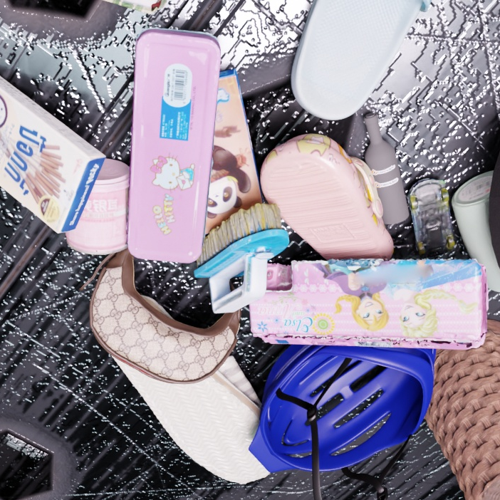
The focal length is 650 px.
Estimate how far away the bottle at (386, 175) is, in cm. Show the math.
Edges: (367, 111), (397, 224)
True size across the view ≈ 11.6 cm
Apparent size = √((397 - 367)² + (224 - 111)²) = 117 px
Distance = focal length × true size / apparent size = 650 × 11.6 / 117 = 64.4 cm
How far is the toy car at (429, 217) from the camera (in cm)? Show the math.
Edges: (425, 178), (438, 255)
True size across the view ≈ 8.0 cm
Apparent size = √((438 - 425)² + (255 - 178)²) = 78 px
Distance = focal length × true size / apparent size = 650 × 8.0 / 78 = 66.7 cm
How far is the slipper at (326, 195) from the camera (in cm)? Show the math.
Edges: (278, 145), (390, 257)
True size across the view ≈ 15.5 cm
Apparent size = √((390 - 278)² + (257 - 145)²) = 158 px
Distance = focal length × true size / apparent size = 650 × 15.5 / 158 = 63.8 cm
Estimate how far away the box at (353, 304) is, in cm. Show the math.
Edges: (248, 306), (487, 313)
True size across the view ≈ 23.3 cm
Apparent size = √((487 - 248)² + (313 - 306)²) = 239 px
Distance = focal length × true size / apparent size = 650 × 23.3 / 239 = 63.4 cm
